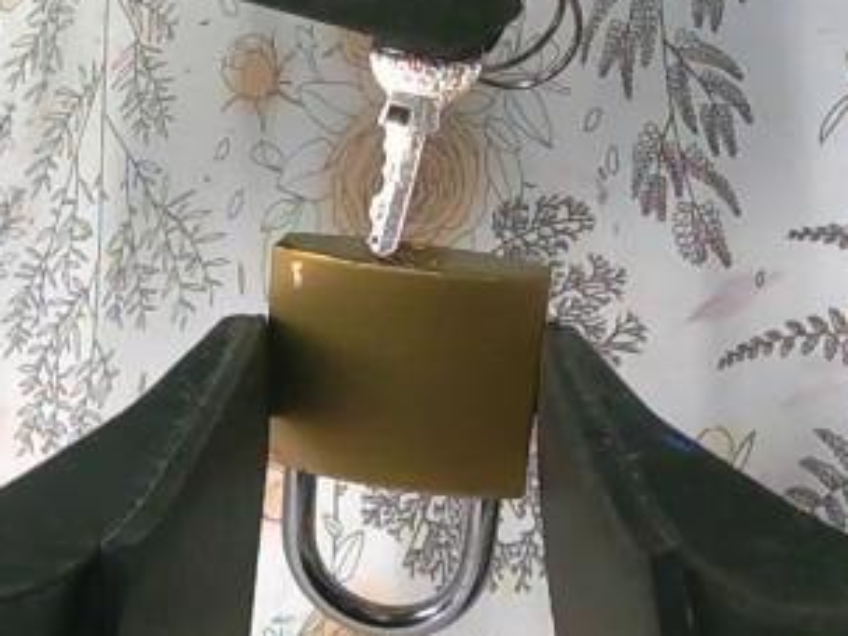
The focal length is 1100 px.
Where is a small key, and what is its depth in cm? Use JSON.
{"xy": [421, 85], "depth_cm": 14.8}
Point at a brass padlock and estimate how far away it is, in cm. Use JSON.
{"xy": [401, 357], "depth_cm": 14.2}
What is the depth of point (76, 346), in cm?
29.0
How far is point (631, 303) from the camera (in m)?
0.222
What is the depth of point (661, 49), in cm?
23.0
